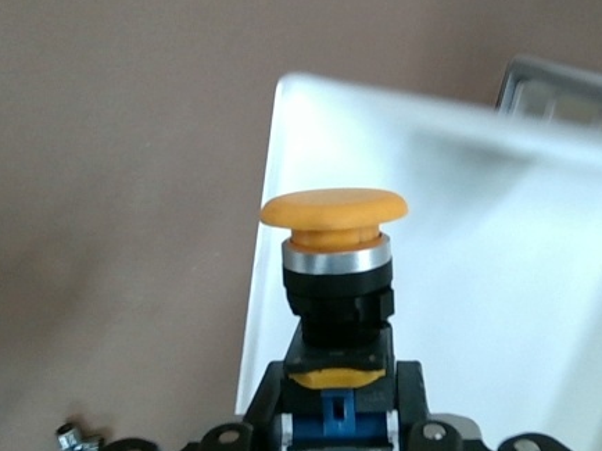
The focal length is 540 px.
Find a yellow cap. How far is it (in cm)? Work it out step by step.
Location: (330, 219)
Opposite edges: (261, 220), (393, 220)
Size in the image = 393 - 261 = 132 px
True size ≈ 3.5 cm
Distance = focal length * true size / size in the image = 540 * 3.5 / 132 = 14.3 cm
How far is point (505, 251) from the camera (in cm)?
23.5
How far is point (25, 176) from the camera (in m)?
0.44
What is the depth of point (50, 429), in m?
0.53
